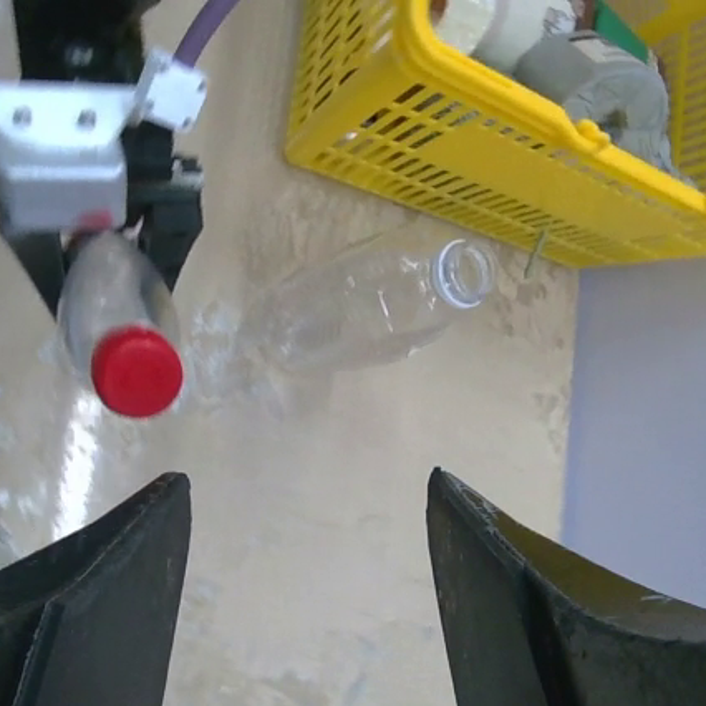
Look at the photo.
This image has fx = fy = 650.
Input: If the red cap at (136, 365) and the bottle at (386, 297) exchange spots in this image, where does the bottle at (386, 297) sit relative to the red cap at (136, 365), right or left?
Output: left
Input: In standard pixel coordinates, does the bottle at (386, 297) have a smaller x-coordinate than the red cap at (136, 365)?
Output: no
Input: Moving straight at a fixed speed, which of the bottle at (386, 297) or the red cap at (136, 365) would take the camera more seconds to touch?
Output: the bottle
